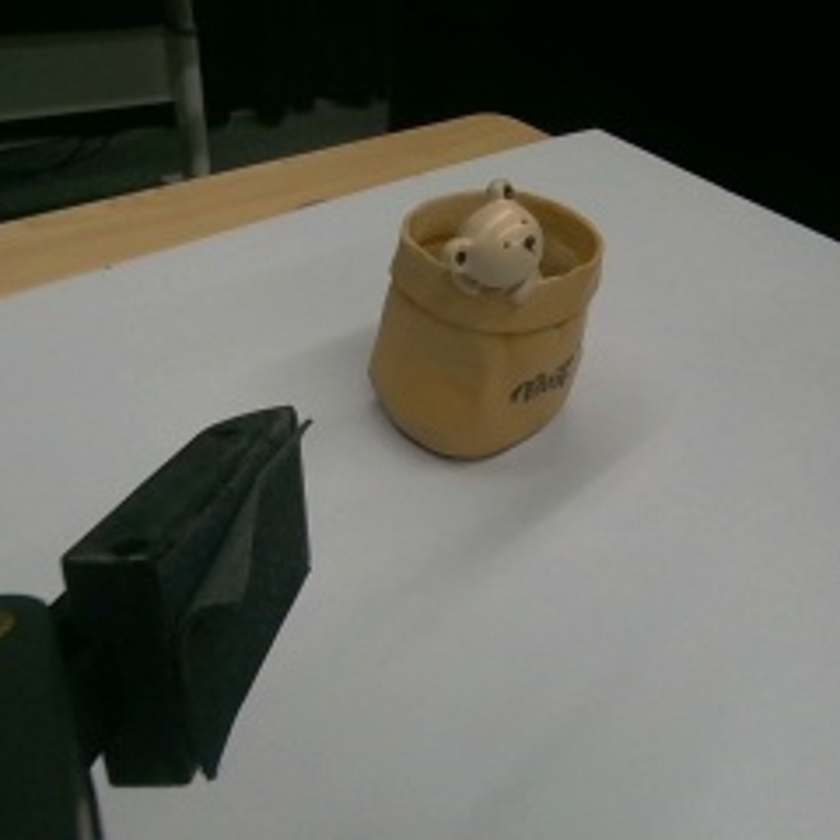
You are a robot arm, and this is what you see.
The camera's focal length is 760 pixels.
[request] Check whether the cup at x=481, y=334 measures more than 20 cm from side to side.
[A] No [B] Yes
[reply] [A] No
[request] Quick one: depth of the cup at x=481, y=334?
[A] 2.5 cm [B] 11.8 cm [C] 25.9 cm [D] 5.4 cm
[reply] [C] 25.9 cm
